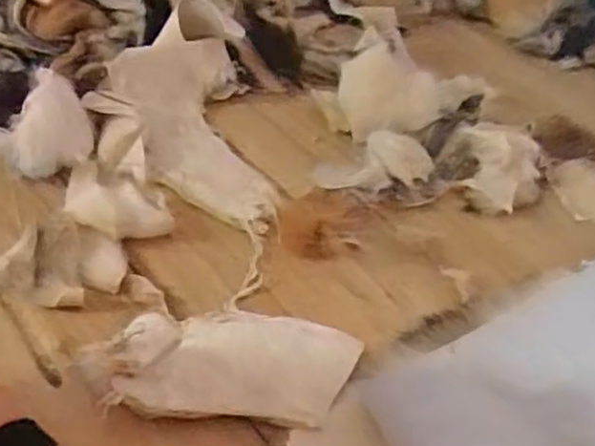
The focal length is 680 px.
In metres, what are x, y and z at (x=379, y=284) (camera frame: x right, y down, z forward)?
(0.064, 0.048, 0.531)

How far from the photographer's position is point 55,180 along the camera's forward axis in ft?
1.875

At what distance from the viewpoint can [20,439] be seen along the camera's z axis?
12.17 inches

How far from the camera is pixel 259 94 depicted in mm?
703

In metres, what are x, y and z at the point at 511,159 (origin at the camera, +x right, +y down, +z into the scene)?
(0.192, -0.058, 0.610)

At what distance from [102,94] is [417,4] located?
44.9cm

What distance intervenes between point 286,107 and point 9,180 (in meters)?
0.276

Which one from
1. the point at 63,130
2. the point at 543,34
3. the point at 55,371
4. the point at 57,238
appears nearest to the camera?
the point at 55,371

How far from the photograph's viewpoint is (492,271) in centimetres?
58.8

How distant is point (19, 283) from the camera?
1.555ft

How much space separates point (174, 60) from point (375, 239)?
268 mm

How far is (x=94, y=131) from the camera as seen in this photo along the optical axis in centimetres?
60.9

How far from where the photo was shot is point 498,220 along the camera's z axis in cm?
60.1

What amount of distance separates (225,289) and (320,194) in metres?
0.130

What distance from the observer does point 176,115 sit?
2.085ft

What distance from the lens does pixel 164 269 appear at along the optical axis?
521mm

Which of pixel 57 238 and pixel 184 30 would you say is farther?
pixel 184 30

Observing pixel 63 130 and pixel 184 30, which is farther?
pixel 184 30

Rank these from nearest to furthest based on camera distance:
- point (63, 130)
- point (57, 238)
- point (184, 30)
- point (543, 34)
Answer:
1. point (57, 238)
2. point (63, 130)
3. point (184, 30)
4. point (543, 34)

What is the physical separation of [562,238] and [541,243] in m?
0.020

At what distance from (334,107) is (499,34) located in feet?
0.996

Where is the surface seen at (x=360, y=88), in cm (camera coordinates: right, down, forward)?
(6.1, -13.0, 65.2)

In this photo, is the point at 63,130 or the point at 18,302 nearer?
the point at 18,302
